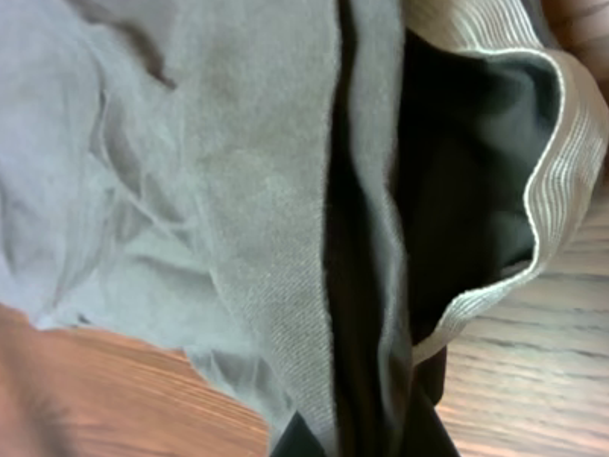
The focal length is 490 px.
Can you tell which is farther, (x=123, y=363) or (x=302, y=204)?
(x=123, y=363)

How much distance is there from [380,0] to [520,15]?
0.111 feet

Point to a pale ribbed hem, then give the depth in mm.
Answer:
(561, 157), 98 mm

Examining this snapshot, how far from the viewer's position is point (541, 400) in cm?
17.0

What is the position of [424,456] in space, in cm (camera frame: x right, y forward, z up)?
(1.5, 6.0, -2.8)

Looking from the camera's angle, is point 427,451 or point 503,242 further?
point 503,242

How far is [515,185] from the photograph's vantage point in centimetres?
12.5

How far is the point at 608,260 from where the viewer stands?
0.138 meters

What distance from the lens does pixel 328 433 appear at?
2.72 inches

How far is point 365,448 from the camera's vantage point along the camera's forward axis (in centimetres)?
7.3

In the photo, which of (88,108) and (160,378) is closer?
(88,108)

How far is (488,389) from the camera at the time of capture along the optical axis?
0.602 ft

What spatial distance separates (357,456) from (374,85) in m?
0.076

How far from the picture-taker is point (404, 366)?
0.082 metres

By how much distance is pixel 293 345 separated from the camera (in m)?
0.086

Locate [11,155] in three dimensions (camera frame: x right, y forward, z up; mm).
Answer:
(-164, 298, 42)

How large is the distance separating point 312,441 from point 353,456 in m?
0.010
